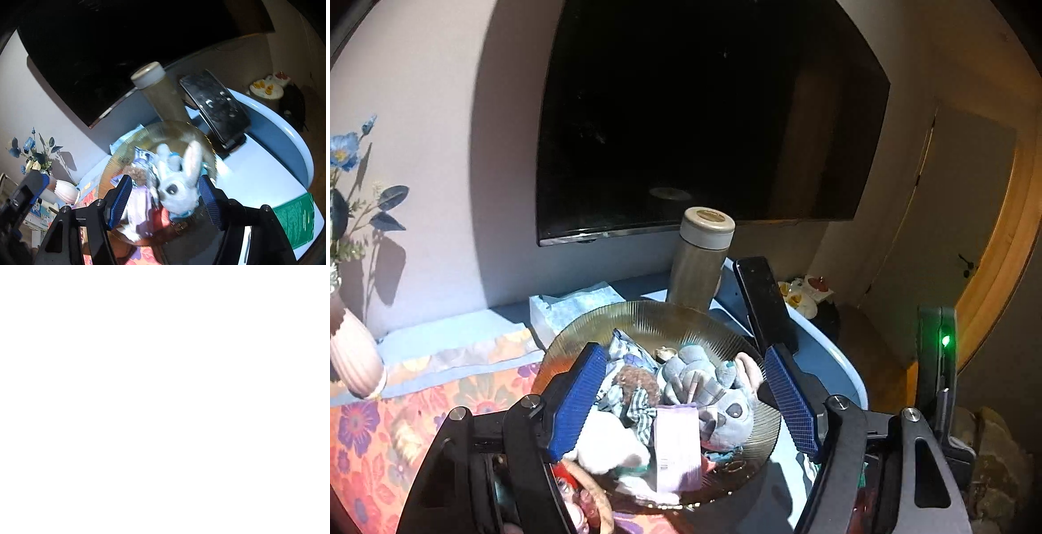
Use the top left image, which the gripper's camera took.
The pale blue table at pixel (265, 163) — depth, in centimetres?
19.0 cm
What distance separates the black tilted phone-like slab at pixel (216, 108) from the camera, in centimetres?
22.1 cm
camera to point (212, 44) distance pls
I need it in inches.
10.6 in
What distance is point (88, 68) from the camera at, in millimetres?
220 mm
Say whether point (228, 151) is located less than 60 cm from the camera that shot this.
yes
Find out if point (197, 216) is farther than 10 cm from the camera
yes
